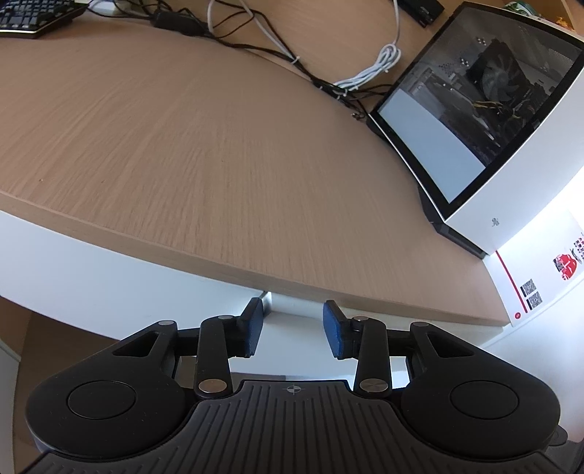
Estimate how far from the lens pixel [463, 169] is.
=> 306 millimeters
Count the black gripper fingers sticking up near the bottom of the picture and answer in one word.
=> Two
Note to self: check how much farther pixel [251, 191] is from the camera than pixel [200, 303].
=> 31 millimeters
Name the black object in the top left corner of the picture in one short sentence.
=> It is part of a keyboard.
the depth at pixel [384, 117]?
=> 468 millimeters
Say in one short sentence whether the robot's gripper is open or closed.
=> The gripper is open, with a gap between its fingers.
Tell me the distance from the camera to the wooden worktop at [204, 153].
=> 167 millimeters
